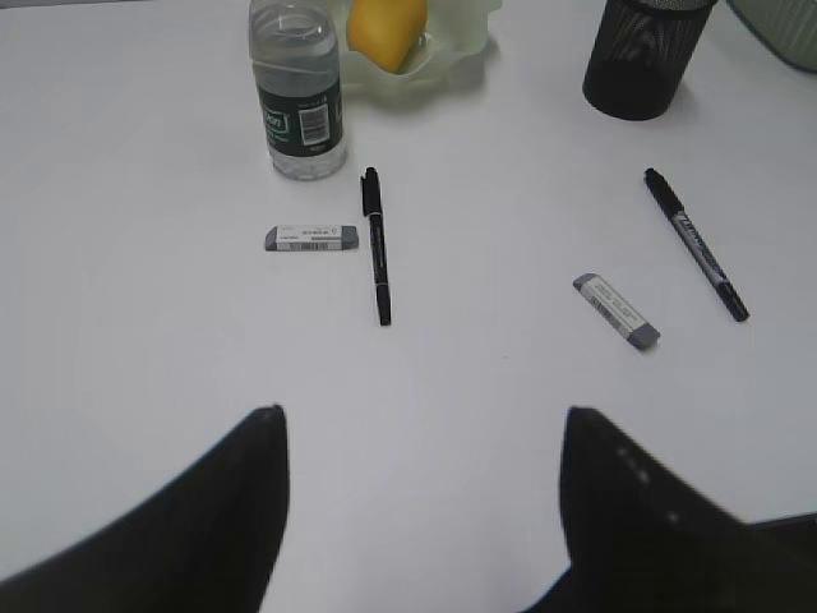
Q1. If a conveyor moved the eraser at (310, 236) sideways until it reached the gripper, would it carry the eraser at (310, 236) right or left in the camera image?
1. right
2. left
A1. 1

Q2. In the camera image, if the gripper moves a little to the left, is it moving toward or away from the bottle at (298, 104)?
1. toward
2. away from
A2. 1

